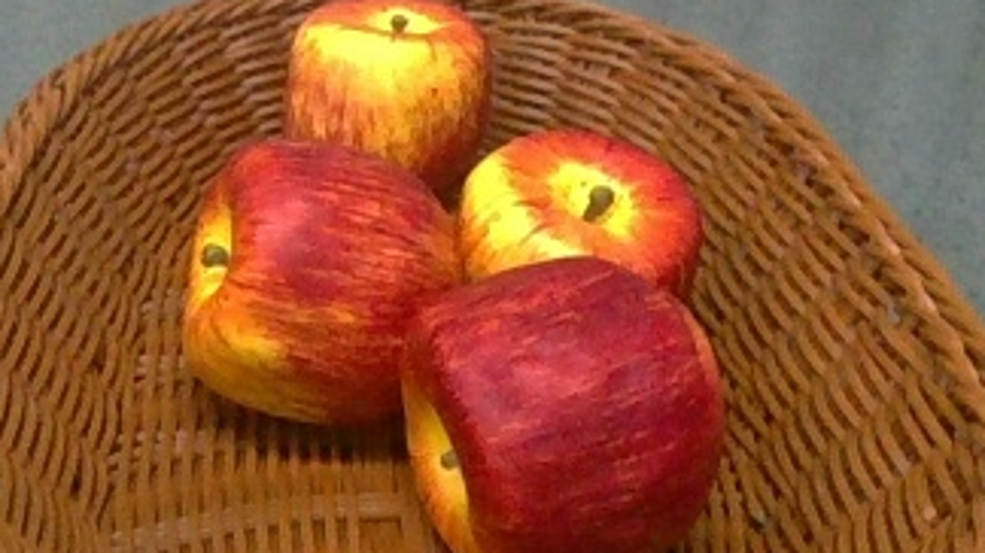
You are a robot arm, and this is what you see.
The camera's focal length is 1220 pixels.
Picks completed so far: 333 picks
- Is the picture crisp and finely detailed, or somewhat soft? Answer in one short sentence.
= The picture is somewhat soft, with fine details a little blurred.
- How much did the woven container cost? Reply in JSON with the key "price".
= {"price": "cannot tell from the photo"}
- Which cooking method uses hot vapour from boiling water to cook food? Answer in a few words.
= Steaming
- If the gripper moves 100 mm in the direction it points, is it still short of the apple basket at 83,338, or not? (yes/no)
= yes
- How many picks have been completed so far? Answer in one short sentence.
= So far, 333 picks have been completed.
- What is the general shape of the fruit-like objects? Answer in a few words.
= Rounded, with dimpled tops
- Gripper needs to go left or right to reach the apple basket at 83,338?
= left
